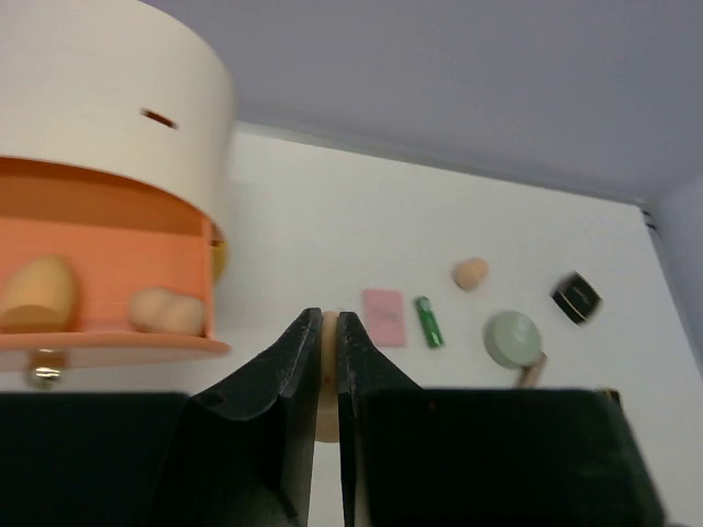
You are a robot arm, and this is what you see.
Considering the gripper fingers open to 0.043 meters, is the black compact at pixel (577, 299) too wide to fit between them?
yes
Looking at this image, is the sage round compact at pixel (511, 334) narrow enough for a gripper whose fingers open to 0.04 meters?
no
